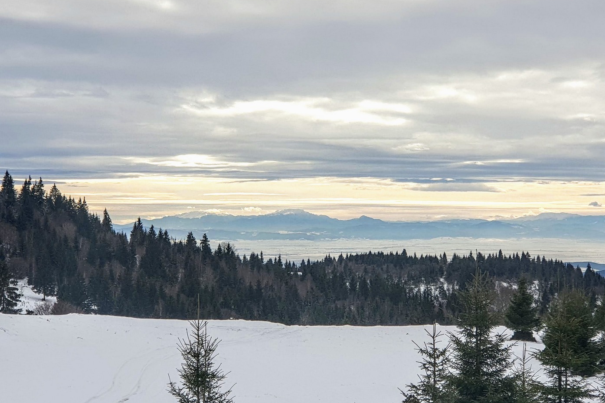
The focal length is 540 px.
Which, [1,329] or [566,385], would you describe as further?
[1,329]

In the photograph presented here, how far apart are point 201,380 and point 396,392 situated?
21100 millimetres

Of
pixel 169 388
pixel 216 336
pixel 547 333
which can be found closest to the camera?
pixel 547 333

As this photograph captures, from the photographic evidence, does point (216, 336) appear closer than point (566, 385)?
No

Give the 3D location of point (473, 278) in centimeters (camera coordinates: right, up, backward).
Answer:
(735, -331, -2264)

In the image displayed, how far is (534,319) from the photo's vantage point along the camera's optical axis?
45537 millimetres

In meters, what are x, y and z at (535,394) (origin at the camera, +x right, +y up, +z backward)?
(8.28, -6.85, -18.61)

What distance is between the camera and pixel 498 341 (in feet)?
60.4

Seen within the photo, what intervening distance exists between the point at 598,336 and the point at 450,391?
39.4 metres

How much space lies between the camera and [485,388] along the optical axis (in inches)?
714

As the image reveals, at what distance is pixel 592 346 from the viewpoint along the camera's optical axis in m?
25.9

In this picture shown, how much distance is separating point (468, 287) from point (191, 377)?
11.0 meters

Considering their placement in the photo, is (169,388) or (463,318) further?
(169,388)

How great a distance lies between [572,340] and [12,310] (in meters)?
76.0

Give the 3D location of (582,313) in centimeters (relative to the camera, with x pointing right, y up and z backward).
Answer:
(1583, -635, -2925)

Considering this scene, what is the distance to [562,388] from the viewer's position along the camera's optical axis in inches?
768

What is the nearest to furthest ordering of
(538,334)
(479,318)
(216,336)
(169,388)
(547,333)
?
(479,318) → (547,333) → (169,388) → (538,334) → (216,336)

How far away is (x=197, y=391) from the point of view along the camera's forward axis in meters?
20.5

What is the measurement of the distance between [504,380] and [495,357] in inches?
31.1

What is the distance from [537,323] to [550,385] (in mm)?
25449

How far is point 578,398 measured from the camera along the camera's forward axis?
66.8ft

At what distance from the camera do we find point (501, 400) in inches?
703

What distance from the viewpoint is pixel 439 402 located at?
57.3 feet
